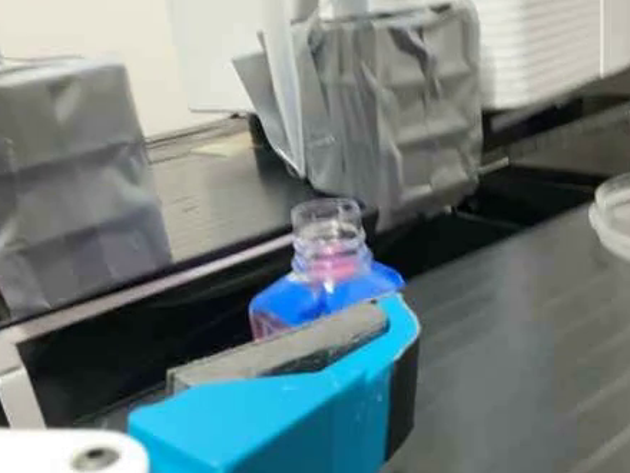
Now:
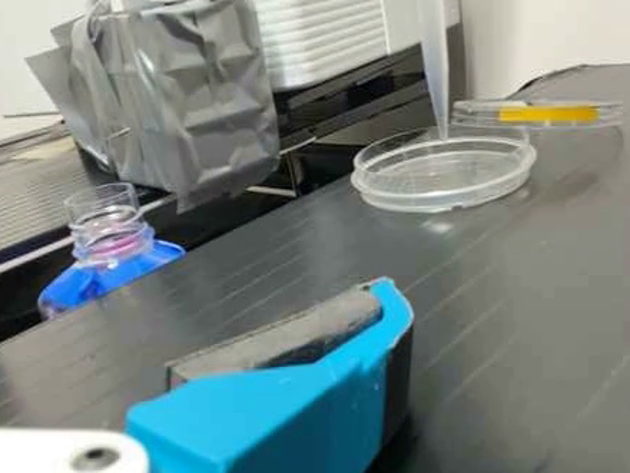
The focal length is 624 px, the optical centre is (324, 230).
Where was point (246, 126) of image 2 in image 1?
[452, 146]
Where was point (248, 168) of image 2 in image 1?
[447, 189]
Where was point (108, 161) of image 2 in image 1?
[300, 167]
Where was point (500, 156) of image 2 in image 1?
out of view
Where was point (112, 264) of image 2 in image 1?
[328, 282]
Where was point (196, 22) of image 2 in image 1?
[422, 36]
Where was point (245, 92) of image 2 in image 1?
[456, 110]
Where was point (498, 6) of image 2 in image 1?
out of view
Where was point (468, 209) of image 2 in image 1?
out of view
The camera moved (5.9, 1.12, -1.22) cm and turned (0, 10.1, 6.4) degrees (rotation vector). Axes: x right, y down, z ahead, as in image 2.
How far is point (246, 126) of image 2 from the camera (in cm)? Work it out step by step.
Same point in image 1: (452, 146)
Lens distortion: small
With the camera's turn undone = (452, 146) rotated by (0, -10.1, -6.4) degrees = (331, 140)
Disparity in x = 331 − 246 = 85 px
Pixels from centre = 331 − 324 = 7 px
Depth = (focal length × move right − pixels from centre × move ahead) / disparity = (624 × 5.9 − 7 × (-1.22)) / 85 = (3681.6 − (-8.54)) / 85 = 3690.14 / 85 = 43.4 cm
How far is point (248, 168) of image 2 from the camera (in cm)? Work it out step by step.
Same point in image 1: (447, 189)
Lens distortion: small
With the camera's turn undone = (447, 189) rotated by (0, -10.1, -6.4) degrees = (330, 183)
Disparity in x = 330 − 248 = 82 px
Pixels from centre = 330 − 324 = 6 px
Depth = (focal length × move right − pixels from centre × move ahead) / disparity = (624 × 5.9 − 6 × (-1.22)) / 82 = (3681.6 − (-7.32)) / 82 = 3688.92 / 82 = 45.0 cm
